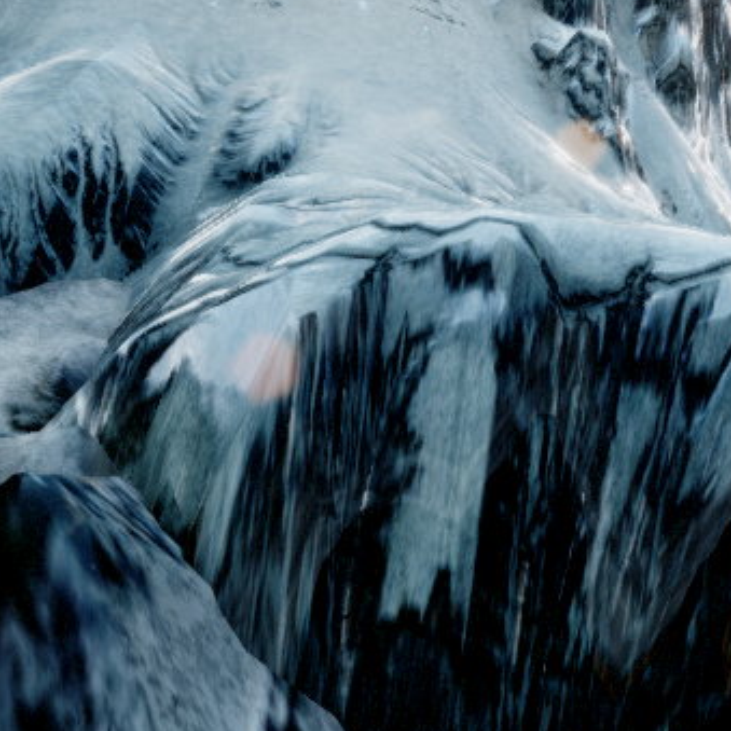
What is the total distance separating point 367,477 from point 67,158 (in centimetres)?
162

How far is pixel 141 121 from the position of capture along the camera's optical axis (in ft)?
8.54

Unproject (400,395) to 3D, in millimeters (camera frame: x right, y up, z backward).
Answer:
(72, -48, -1341)

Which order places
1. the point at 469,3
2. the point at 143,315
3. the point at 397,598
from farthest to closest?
1. the point at 469,3
2. the point at 143,315
3. the point at 397,598

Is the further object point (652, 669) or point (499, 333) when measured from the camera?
point (652, 669)

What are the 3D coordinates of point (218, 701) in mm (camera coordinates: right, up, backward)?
(-215, -504, -1219)

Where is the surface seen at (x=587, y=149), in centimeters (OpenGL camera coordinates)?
(142, 138, -411)

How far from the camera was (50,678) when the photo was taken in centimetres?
103

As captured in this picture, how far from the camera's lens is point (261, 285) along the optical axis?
132cm

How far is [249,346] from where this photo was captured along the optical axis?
1315 mm

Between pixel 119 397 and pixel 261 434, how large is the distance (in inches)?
19.1

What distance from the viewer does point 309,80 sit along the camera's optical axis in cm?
329

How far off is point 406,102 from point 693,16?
15.5 ft

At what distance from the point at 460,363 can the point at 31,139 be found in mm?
1751

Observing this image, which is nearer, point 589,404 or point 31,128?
point 589,404

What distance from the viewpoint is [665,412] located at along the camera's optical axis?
139 centimetres

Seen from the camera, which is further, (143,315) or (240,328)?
(143,315)

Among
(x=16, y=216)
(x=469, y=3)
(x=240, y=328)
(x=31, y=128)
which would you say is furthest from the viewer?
(x=469, y=3)

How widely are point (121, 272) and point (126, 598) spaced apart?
145cm

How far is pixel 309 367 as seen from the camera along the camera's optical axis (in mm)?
1202

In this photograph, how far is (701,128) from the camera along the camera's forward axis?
19.6ft

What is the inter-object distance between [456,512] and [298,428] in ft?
1.24

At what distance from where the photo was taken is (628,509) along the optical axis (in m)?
1.44
